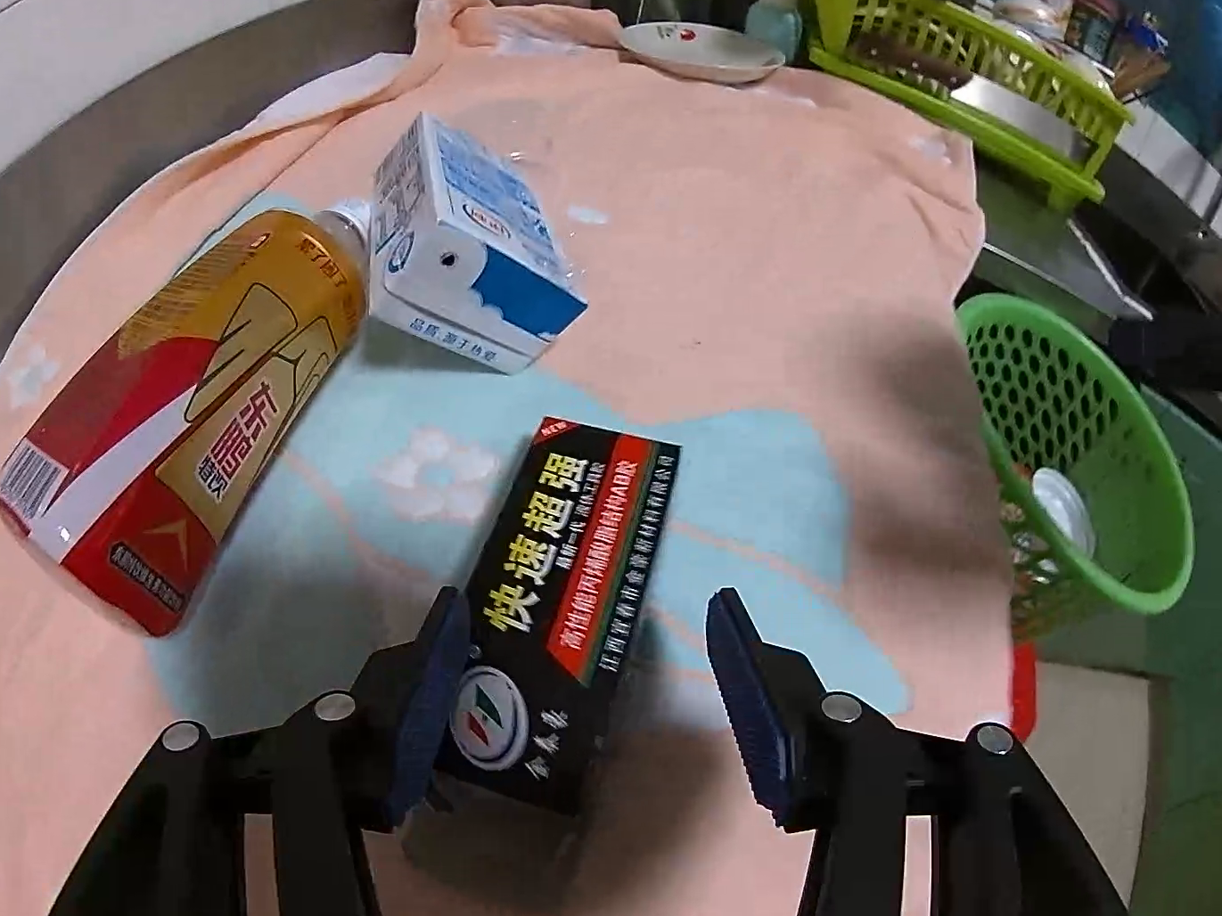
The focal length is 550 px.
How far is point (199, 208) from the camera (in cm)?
26.0
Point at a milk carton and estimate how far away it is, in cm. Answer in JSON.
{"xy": [467, 265], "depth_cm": 15.6}
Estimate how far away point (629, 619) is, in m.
0.131
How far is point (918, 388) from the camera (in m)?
0.212
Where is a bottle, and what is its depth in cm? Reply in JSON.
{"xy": [774, 20], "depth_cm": 46.0}
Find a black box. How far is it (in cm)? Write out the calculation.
Pixel: (556, 586)
Opposite edges: (469, 582), (634, 635)
Span in the image = √((634 − 469)² + (635 − 582)²) = 173 px
True span ≈ 4.3 cm
Distance = focal length × true span ÷ span in the image = 550 × 4.3 ÷ 173 = 13.7 cm
